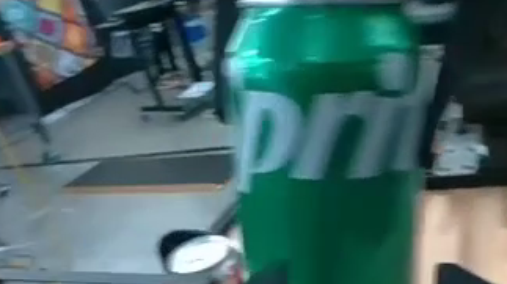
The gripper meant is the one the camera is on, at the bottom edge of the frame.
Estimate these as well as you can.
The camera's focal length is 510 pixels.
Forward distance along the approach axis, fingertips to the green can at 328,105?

1.7 inches

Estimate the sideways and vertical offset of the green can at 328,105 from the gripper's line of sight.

left by 0.3 inches and up by 1.2 inches

